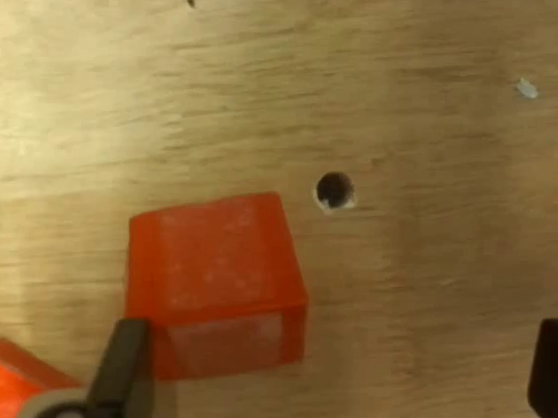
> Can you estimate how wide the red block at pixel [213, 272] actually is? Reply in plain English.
Edge to edge, the red block at pixel [213, 272] spans 0.040 m.
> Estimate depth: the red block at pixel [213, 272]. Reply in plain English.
The depth at the red block at pixel [213, 272] is 0.162 m.
